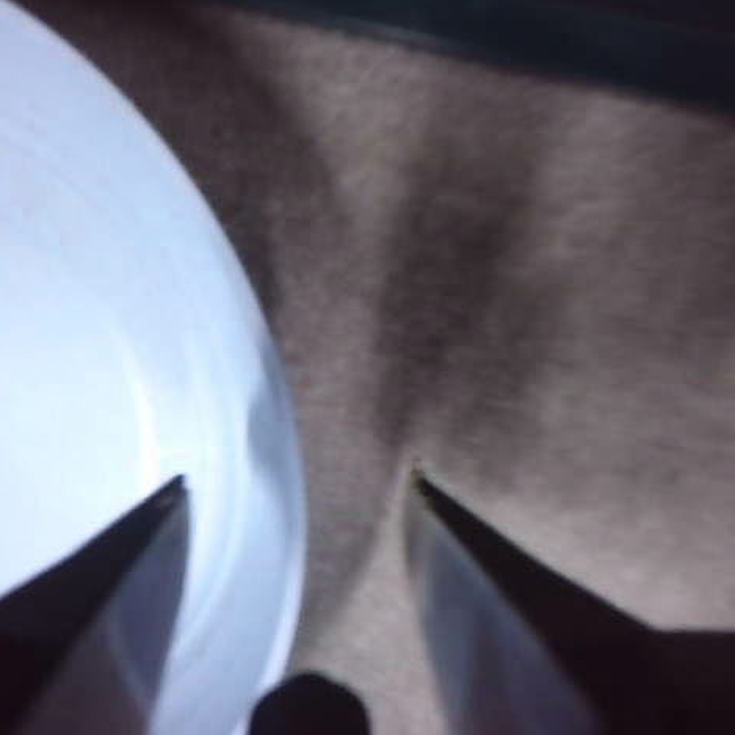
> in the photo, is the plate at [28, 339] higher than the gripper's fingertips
yes
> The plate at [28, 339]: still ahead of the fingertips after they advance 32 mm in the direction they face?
yes
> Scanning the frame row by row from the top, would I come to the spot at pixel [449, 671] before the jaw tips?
no
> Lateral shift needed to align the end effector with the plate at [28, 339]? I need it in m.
left 0.063 m
